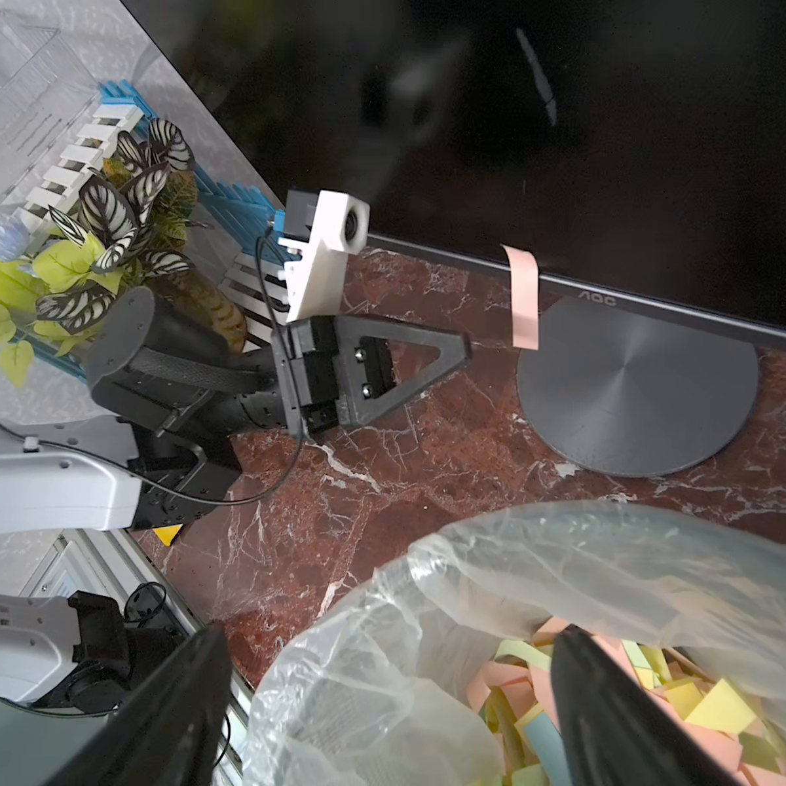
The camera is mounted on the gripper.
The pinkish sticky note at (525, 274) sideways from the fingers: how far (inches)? 3.6 in right
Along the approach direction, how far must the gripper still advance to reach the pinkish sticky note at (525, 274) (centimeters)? 23.6 cm
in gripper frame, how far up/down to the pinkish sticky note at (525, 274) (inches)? 1.0 in up
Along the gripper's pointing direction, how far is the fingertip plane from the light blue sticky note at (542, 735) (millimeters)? 101 mm
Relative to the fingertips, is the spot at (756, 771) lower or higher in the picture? lower
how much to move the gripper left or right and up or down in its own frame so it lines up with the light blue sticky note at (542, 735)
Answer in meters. 0.099 m right; 0.219 m down
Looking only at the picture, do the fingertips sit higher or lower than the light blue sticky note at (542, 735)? higher
